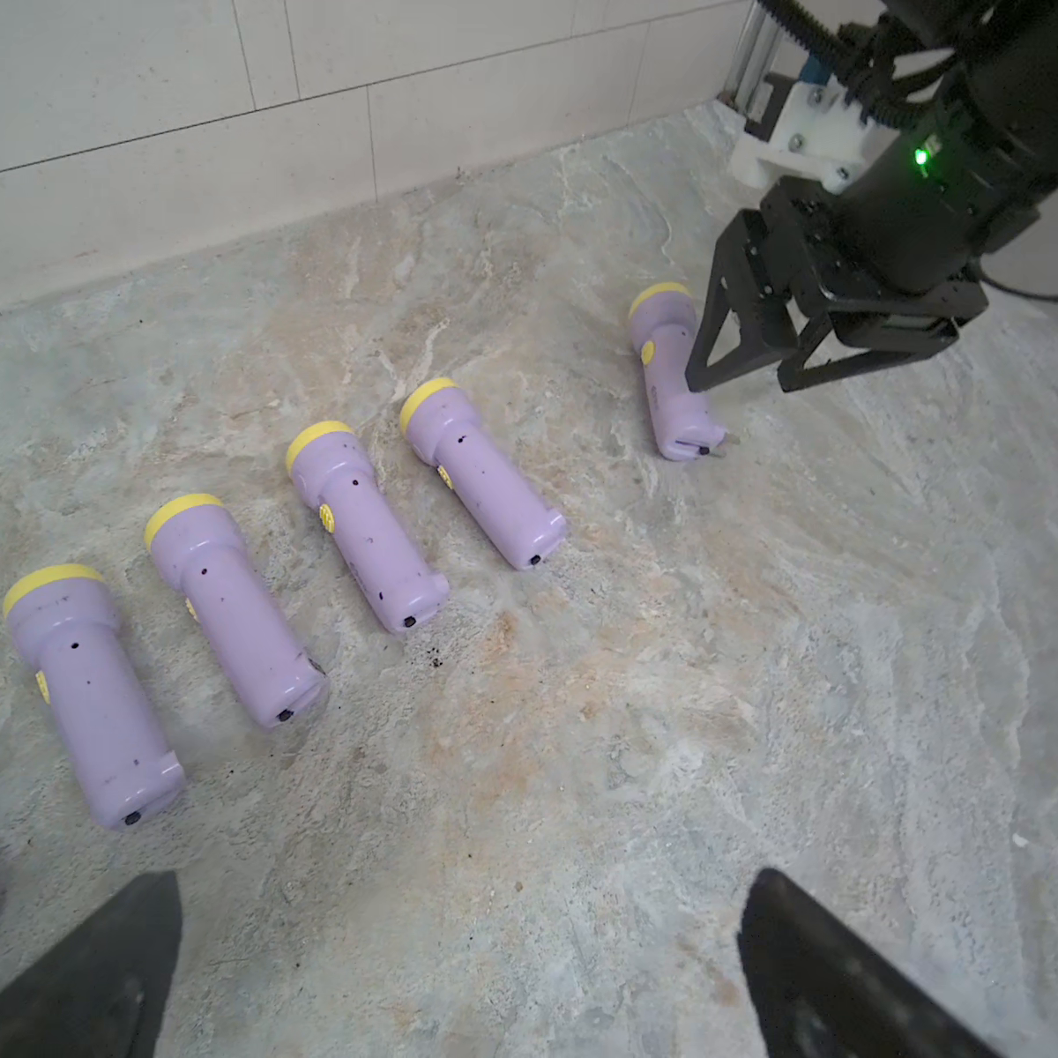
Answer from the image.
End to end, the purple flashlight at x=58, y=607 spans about 4.8 inches.
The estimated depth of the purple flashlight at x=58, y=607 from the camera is 10.9 inches.
